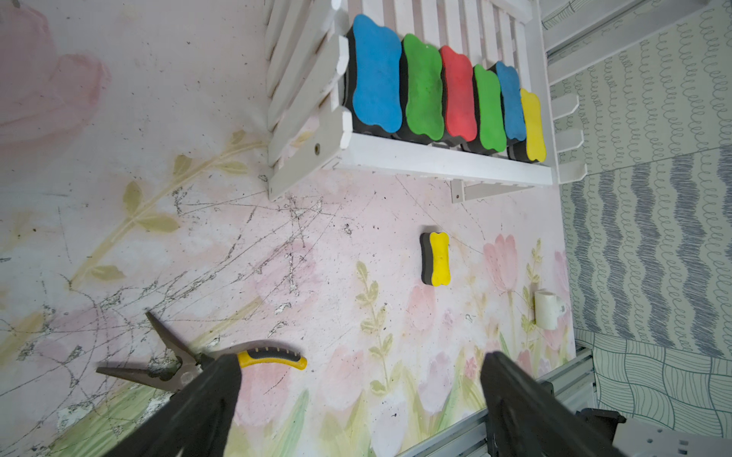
Question: In the left-right direction, how far is the blue-topped eraser at column 514, row 124 from the fingers? Tell me briefly.
Answer: Just about 5.8 inches right.

Question: In this picture, how far from the camera is the blue-topped eraser at column 514, row 124? Tell me briefly.
Answer: I'd estimate 9.7 inches.

